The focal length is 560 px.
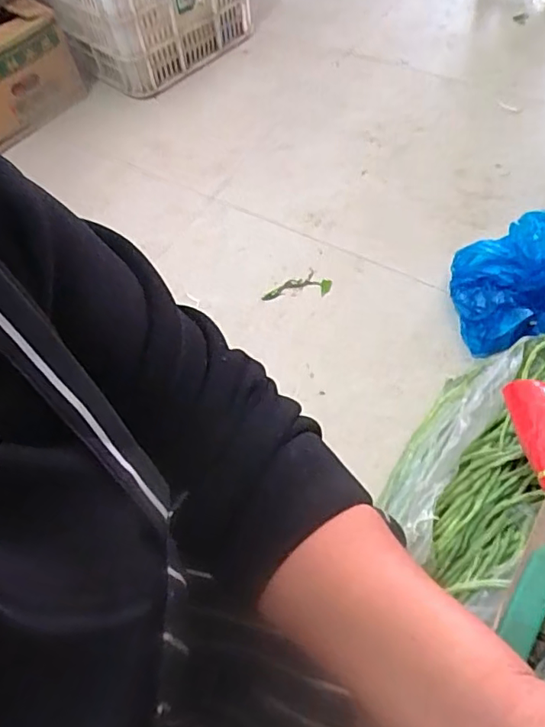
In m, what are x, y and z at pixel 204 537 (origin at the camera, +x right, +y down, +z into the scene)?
(-0.035, 0.090, 0.300)

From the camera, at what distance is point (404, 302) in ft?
3.34

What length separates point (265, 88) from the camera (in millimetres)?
1400

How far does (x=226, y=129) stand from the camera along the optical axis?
4.527 ft

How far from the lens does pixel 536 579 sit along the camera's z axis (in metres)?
0.29

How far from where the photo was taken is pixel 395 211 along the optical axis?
1139mm

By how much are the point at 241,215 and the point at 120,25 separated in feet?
1.83

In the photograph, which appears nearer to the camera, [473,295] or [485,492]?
[485,492]

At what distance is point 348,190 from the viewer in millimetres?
1164

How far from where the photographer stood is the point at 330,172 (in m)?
1.17

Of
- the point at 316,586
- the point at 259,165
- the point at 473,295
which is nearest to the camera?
the point at 316,586

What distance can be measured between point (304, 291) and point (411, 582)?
0.81 meters

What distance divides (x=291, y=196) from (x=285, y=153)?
16.0cm

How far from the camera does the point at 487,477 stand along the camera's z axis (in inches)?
28.65

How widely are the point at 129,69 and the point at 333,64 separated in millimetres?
509

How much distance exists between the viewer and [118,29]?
4.047ft

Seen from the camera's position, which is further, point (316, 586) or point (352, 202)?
point (352, 202)

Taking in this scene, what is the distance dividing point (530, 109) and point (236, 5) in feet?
2.51

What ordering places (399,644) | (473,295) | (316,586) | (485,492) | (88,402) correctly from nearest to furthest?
(88,402) → (399,644) → (316,586) → (485,492) → (473,295)

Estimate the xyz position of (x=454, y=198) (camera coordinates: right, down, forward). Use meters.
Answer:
(0.385, -0.348, 1.148)

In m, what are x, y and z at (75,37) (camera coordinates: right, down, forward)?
(-0.509, -0.844, 1.391)

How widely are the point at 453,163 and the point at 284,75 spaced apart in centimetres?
53.0

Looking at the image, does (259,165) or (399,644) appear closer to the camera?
(399,644)
